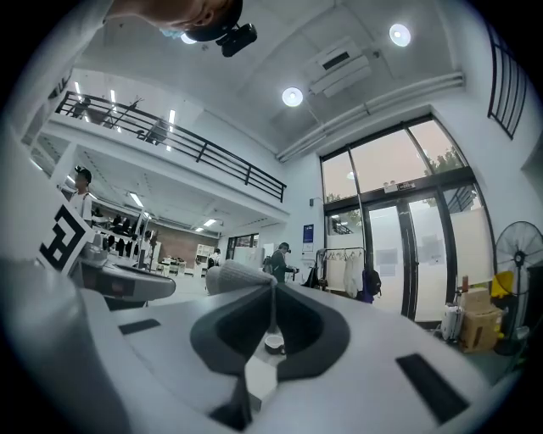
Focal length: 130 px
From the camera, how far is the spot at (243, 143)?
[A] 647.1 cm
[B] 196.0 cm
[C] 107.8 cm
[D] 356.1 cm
[D]
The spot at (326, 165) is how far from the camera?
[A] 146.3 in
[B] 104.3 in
[A]
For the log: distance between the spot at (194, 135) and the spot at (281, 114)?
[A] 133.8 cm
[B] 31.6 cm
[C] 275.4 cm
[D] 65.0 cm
[C]
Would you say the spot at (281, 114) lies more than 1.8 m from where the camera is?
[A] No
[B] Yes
[B]
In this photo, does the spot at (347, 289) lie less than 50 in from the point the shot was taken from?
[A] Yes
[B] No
[B]
